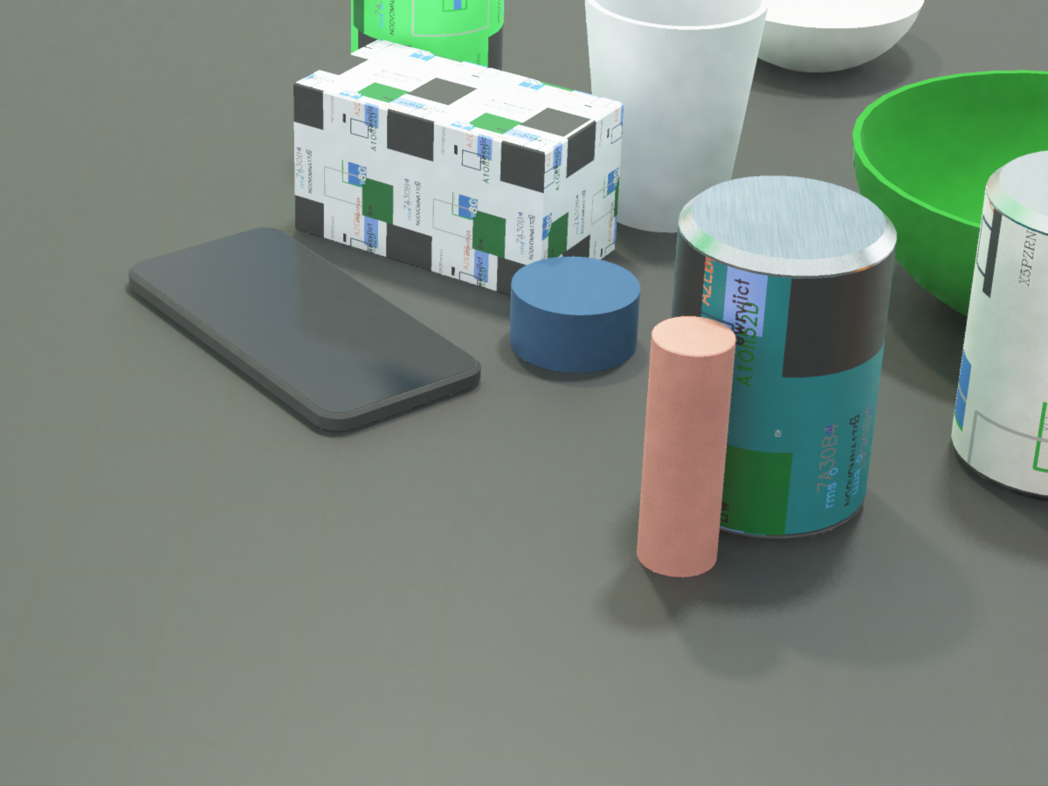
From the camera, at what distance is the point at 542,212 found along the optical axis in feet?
3.21

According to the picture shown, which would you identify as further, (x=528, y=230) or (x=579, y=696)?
(x=528, y=230)

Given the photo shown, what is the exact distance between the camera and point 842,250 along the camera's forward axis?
0.80 metres

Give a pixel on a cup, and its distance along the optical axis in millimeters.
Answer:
(673, 95), 1023 millimeters

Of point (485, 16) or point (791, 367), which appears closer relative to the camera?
point (791, 367)

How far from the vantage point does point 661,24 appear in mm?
1080

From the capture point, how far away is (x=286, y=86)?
119.3cm

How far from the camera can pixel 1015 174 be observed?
33.87 inches

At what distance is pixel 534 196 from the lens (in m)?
0.98

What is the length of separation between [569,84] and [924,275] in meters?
0.30

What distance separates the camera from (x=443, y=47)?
1.07m

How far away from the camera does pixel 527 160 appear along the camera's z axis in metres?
0.97

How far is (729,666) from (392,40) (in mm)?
393

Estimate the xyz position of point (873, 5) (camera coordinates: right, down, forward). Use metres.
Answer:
(0.183, -0.202, 1.269)

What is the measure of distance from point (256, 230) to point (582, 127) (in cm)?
15.0

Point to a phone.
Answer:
(305, 328)

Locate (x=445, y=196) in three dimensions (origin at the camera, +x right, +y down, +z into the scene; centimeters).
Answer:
(-3.2, -8.1, 100.1)

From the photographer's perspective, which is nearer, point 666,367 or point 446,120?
point 666,367

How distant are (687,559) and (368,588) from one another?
108mm
